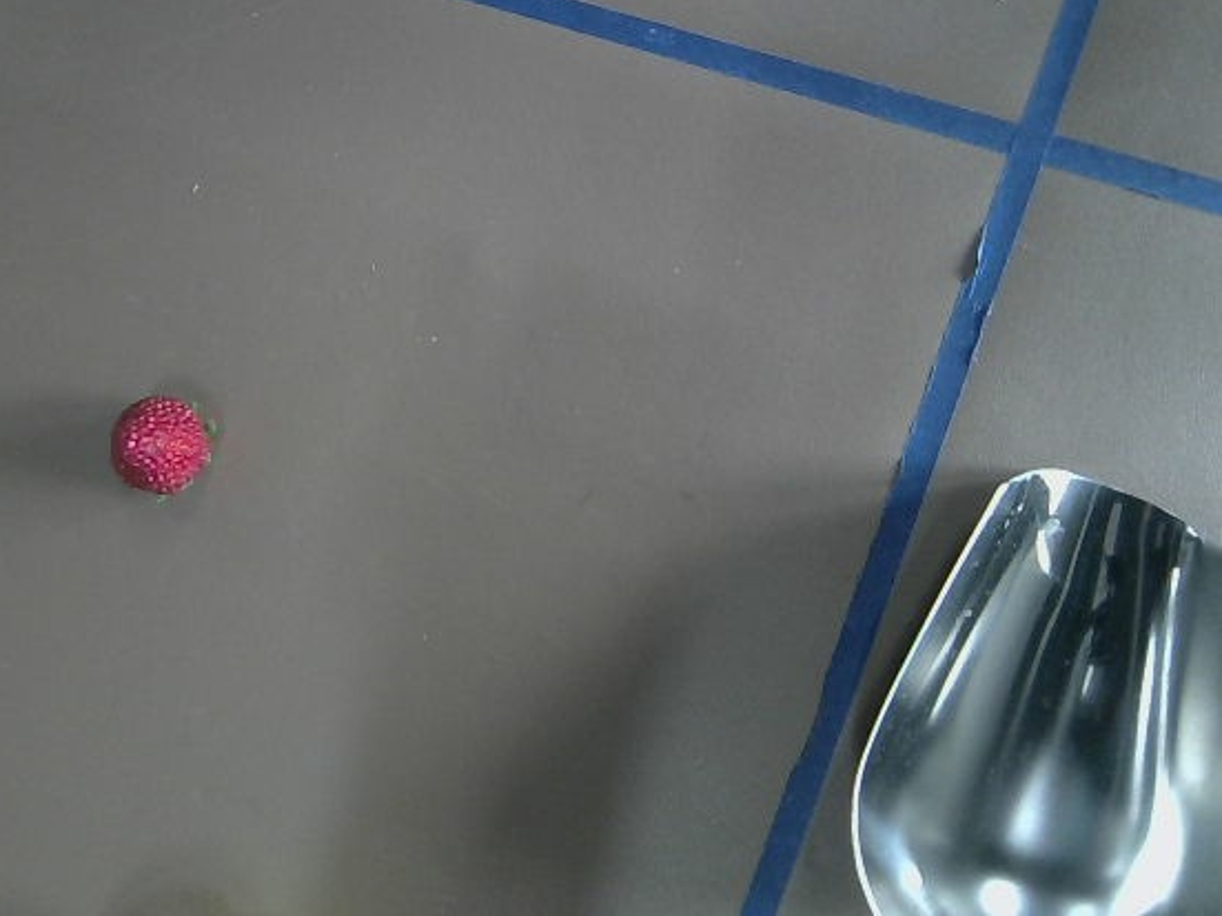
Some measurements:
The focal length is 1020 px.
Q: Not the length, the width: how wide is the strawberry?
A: approximately 3.0 centimeters
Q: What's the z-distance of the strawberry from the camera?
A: approximately 32.7 centimeters
